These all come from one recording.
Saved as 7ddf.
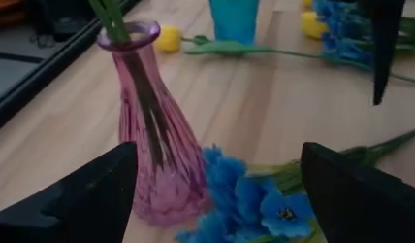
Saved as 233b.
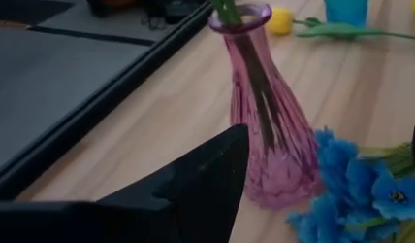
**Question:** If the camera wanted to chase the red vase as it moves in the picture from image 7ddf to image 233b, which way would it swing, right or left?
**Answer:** Right.

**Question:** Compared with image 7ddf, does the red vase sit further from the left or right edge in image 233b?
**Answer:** Left.

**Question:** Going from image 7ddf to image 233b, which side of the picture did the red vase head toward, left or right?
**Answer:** Right.

